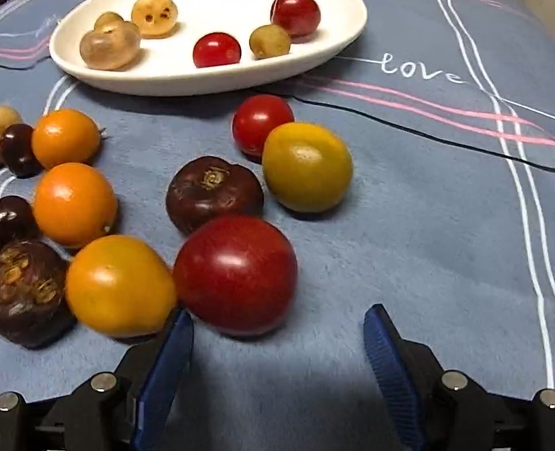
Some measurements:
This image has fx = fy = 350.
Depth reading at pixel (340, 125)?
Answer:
Around 19.3 cm
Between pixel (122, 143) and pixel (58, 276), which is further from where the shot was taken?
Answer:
Pixel (122, 143)
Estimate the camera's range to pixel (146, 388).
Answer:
Around 7.3 cm
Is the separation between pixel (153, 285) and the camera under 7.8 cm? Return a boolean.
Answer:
False
